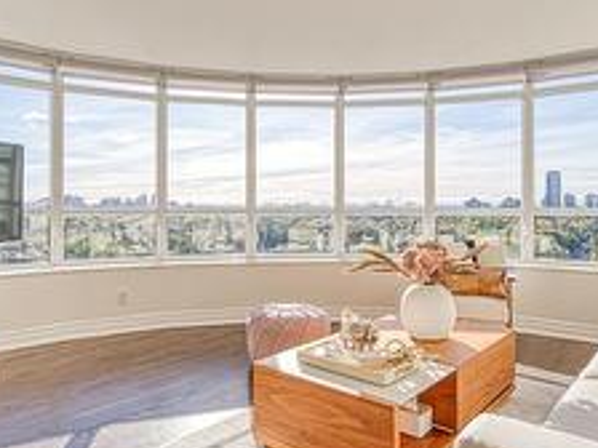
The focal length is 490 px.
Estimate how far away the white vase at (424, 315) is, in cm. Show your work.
Edge pixels: (398, 312), (457, 312)
Physical size ≈ 30.4 cm
Size in the image = 457 - 398 = 59 px
Distance from the camera = focal length × physical size / size in the image = 490 × 30.4 / 59 = 252.5 cm
